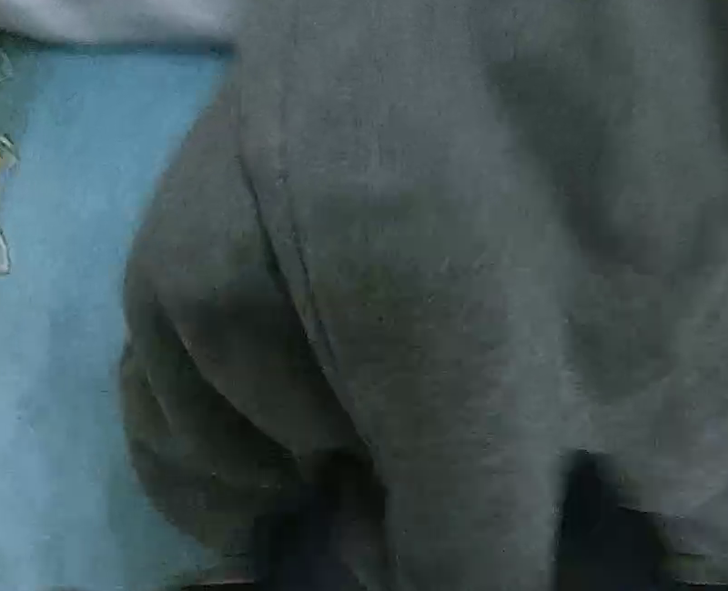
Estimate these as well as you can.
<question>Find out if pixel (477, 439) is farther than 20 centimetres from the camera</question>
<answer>No</answer>
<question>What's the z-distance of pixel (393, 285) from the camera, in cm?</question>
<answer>9.3 centimetres</answer>
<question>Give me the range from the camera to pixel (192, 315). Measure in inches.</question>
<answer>4.5 inches</answer>
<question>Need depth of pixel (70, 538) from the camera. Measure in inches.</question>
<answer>6.7 inches</answer>
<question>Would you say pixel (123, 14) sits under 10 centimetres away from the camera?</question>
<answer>No</answer>
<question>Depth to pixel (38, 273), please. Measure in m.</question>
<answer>0.177 metres</answer>
